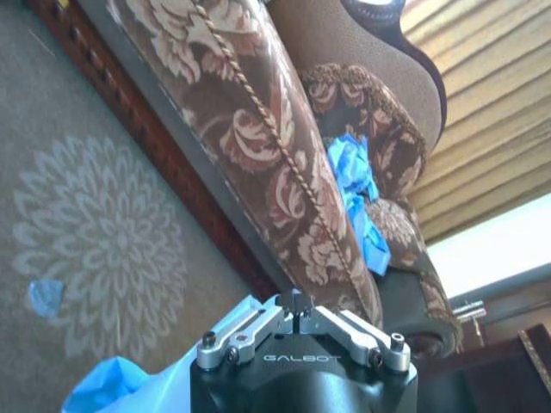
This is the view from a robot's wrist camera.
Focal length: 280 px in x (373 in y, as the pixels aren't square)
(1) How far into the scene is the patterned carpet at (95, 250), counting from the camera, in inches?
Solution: 25.1in.
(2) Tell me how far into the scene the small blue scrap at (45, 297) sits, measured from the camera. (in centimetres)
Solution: 52.6cm.
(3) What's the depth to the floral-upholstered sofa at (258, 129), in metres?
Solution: 0.653m.
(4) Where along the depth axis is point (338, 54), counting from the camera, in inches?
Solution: 55.6in.
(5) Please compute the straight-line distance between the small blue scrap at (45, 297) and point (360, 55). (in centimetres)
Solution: 148.1cm.
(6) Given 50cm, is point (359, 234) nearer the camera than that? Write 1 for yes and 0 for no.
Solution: 0
